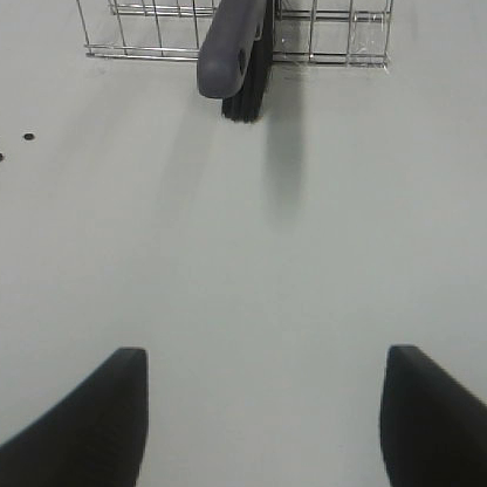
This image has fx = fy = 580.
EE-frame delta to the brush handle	0.010 meters to the left, then 0.068 meters up, then 0.294 meters forward
